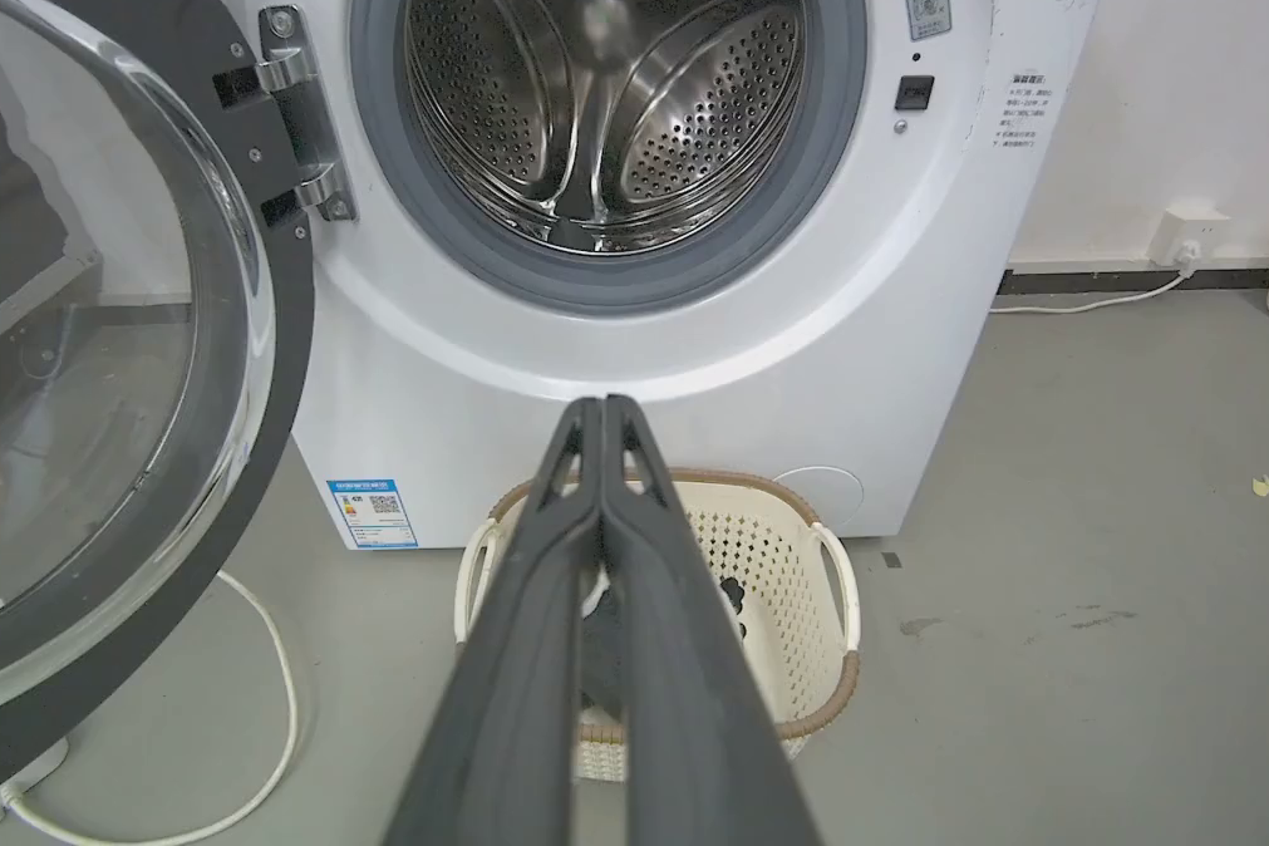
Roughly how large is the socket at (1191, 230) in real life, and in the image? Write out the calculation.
Real size ≈ 11.0 cm
Edges: (1174, 267), (1204, 206)
Size in pixels = √((1204 - 1174)² + (267 - 206)²) = 68 px
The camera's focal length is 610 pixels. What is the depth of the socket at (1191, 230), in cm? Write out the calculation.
Distance = focal length × real size / size in pixels = 610 × 11.0 / 68 = 98.7 cm
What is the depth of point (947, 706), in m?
0.550
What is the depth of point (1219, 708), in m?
0.531
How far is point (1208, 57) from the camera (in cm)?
84.8
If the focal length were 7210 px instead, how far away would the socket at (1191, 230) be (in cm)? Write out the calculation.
Distance = focal length × real size / size in pixels = 7210 × 11.0 / 68 = 1166.3 cm
